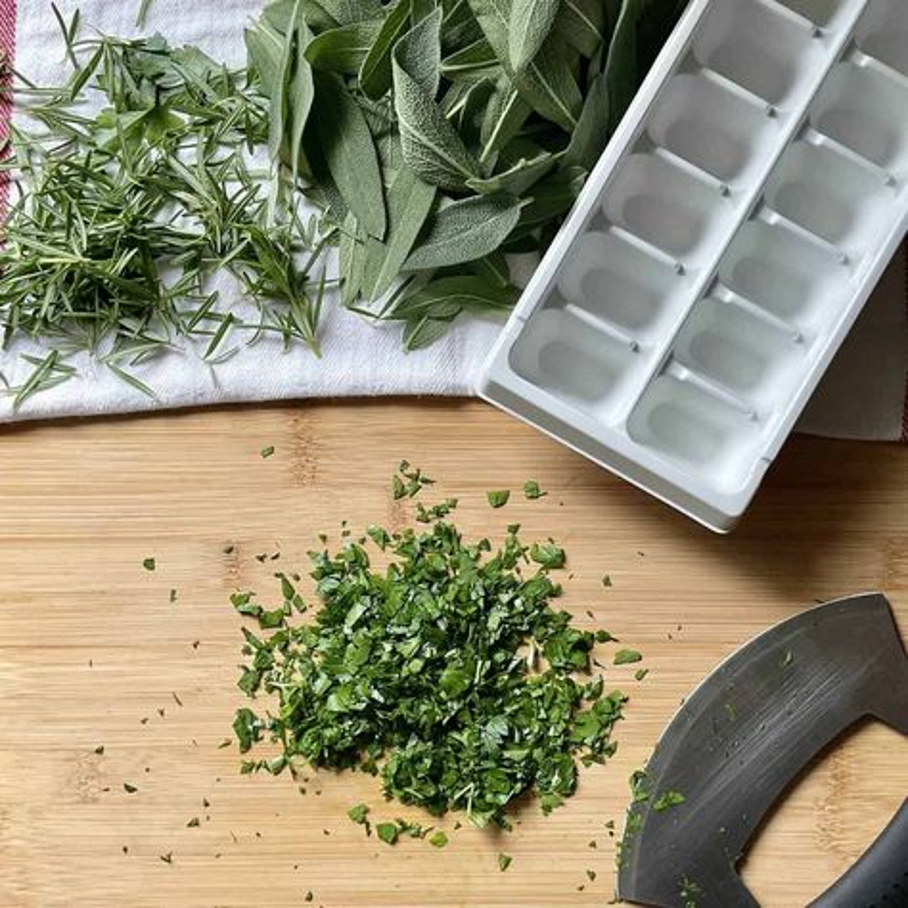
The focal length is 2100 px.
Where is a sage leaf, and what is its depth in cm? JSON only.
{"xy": [428, 125], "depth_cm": 79.2}
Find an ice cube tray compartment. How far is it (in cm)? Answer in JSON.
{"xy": [623, 284], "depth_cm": 81.6}
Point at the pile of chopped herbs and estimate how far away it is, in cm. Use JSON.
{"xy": [428, 673], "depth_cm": 82.1}
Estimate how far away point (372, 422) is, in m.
0.852
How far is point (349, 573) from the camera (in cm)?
84.3
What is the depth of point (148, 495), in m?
0.852
